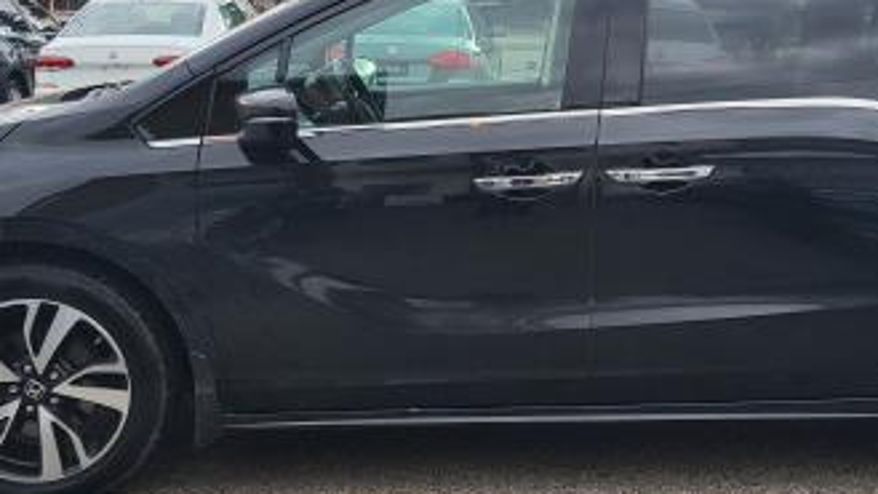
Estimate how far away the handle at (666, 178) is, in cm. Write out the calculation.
Endpoints: (604, 176), (714, 172)
True size: about 30.8 cm
Apparent size = sqrt((714 - 604)^2 + (176 - 172)^2) = 110 px
Focal length: about 1280 px
Distance from the camera = focal length * true size / apparent size = 1280 * 30.8 / 110 = 358.4 cm
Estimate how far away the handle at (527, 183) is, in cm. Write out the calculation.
Endpoints: (473, 186), (582, 179)
True size: about 30.2 cm
Apparent size = sqrt((582 - 473)^2 + (186 - 179)^2) = 109 px
Distance from the camera = focal length * true size / apparent size = 1280 * 30.2 / 109 = 354.6 cm
